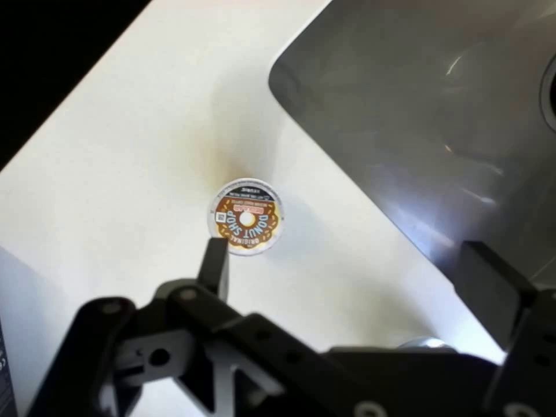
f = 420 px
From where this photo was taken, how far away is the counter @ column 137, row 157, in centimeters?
28.9cm
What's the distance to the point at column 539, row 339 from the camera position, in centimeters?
9.3cm
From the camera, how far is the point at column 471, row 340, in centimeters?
35.4cm
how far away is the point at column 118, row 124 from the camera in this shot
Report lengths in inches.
11.1in
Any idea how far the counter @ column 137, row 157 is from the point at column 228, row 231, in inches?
3.5in
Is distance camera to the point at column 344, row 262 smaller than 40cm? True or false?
True
